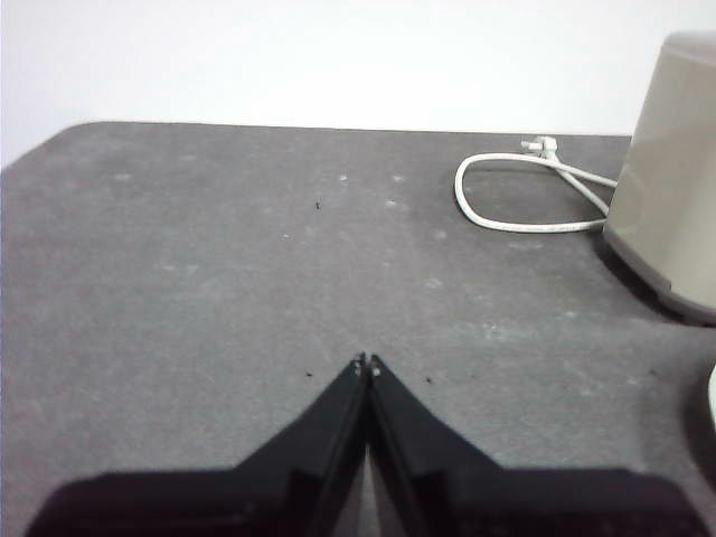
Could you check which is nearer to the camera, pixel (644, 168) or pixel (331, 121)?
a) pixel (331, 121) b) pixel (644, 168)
b

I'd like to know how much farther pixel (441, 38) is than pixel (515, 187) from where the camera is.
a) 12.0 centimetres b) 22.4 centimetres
a

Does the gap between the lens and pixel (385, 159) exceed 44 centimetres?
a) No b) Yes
b

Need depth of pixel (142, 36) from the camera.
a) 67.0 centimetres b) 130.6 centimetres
a

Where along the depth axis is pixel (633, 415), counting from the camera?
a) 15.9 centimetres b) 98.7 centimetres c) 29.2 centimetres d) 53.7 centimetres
c

